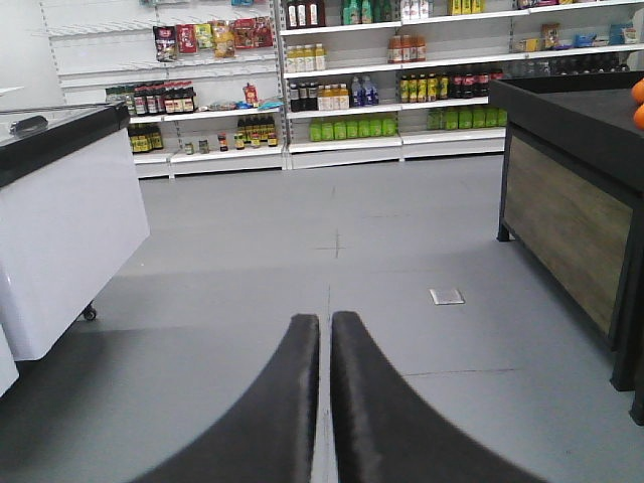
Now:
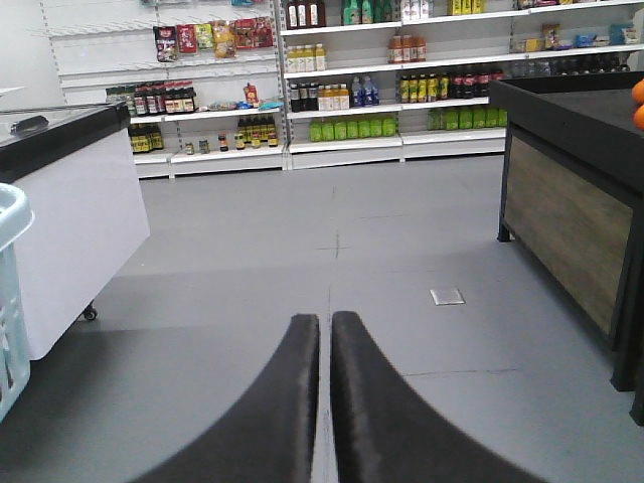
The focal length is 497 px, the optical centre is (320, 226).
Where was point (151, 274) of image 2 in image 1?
[150, 274]
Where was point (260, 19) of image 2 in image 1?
[259, 19]
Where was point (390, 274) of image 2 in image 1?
[390, 274]
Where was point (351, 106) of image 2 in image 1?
[351, 105]
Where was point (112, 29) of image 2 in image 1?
[111, 29]
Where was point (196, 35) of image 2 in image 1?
[196, 35]
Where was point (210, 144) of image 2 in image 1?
[210, 144]
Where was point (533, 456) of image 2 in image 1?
[533, 456]
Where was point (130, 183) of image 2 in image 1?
[129, 183]
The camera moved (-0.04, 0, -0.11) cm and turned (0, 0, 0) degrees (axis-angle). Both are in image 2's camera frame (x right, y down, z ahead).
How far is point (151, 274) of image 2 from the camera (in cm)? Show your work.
Same point in image 1: (150, 274)
Lens distortion: small
With the camera's turn undone = (150, 274) rotated by (0, 0, 0) degrees = (150, 274)
Parallax in x = 150 − 151 = -1 px, too small to triangulate
Depth ≈ 239.0 cm
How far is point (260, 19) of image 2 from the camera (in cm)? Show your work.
Same point in image 1: (259, 19)
Lens distortion: small
With the camera's turn undone = (259, 19) rotated by (0, 0, 0) degrees = (259, 19)
Parallax in x = 259 − 260 = -1 px, too small to triangulate
Depth ≈ 389.3 cm
